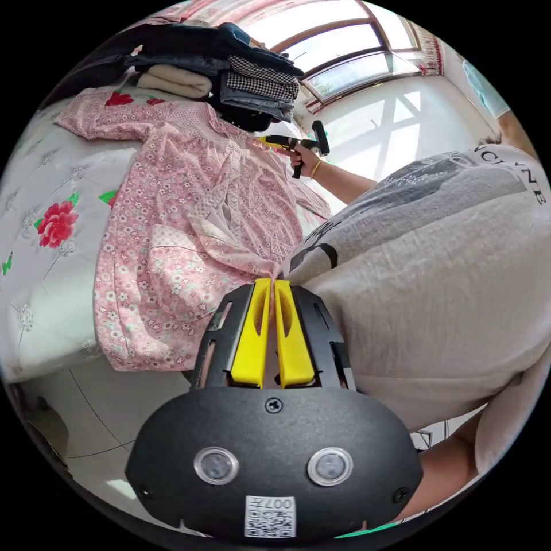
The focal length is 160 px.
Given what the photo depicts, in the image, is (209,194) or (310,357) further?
(209,194)

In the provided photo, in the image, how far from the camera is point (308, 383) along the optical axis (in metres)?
0.062

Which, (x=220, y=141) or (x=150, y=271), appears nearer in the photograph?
(x=150, y=271)

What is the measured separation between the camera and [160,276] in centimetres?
21.3

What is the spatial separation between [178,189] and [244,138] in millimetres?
416

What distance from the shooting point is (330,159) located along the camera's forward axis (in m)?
1.837

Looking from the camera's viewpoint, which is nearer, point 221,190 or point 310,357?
point 310,357

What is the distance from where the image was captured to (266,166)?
0.544m

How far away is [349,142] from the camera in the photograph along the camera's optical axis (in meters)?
1.593

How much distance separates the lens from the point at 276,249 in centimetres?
44.8

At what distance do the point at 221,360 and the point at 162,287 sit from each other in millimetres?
212

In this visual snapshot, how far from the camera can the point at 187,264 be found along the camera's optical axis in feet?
0.829

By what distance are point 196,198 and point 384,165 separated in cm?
230.1

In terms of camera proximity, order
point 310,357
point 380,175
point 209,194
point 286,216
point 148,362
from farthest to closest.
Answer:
point 380,175 > point 286,216 > point 209,194 > point 148,362 > point 310,357

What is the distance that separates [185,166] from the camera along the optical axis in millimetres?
289

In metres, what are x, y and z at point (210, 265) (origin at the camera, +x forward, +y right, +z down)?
(0.286, -0.124, -0.028)

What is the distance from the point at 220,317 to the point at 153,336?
0.642 ft

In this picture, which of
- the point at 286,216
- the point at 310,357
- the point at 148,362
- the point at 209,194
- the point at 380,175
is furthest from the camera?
the point at 380,175

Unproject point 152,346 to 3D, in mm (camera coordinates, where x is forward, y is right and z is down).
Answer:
(184, -181, 97)

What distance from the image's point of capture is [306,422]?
0.041 metres

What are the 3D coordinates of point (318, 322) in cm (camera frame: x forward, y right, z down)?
(8.5, 2.3, 2.3)

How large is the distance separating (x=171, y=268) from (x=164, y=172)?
227 mm

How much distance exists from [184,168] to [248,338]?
0.408 metres
